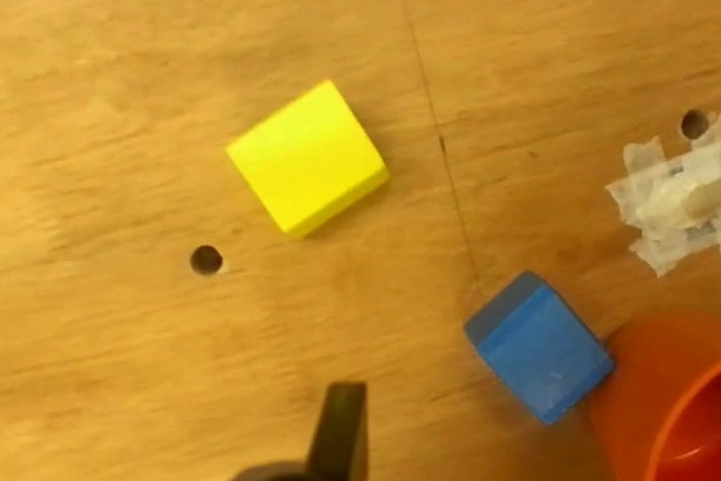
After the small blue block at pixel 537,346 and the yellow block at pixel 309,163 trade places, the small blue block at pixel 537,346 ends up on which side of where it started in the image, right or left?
left
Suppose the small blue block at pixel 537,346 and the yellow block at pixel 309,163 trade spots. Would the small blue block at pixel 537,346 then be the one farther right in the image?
no
